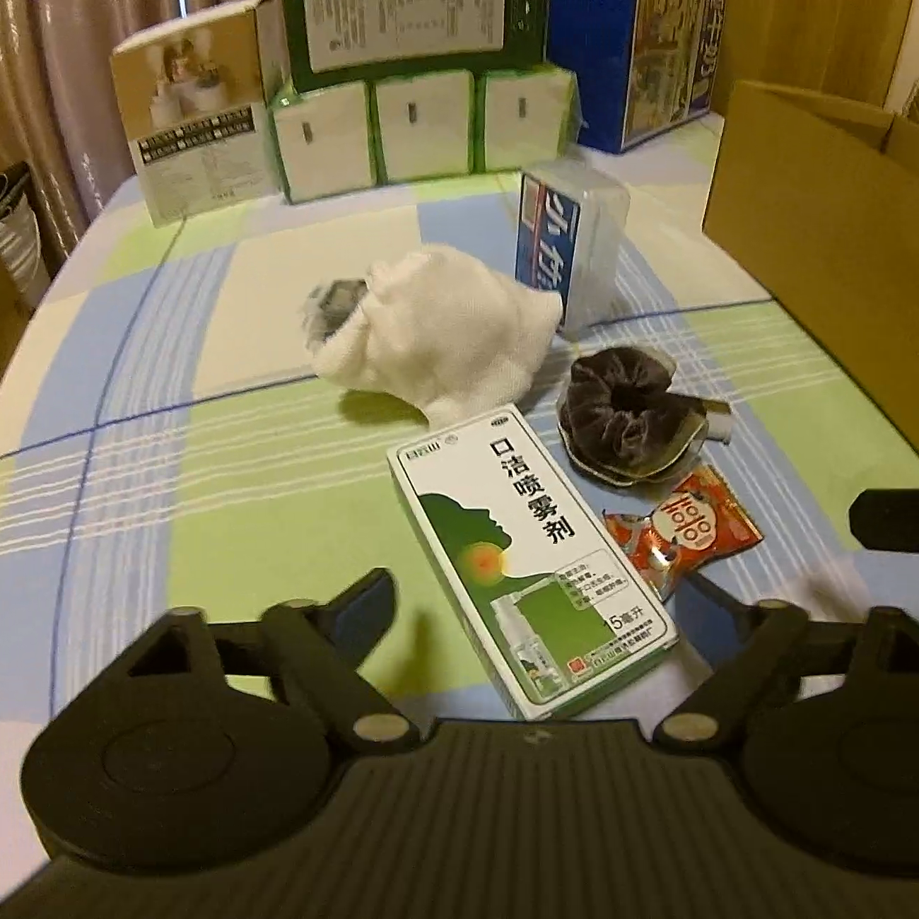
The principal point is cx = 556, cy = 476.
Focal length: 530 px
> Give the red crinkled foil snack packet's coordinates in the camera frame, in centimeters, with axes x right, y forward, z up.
(5.6, 19.6, -3.3)
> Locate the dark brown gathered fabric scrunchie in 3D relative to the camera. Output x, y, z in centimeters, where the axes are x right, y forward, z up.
(3.6, 21.3, 1.3)
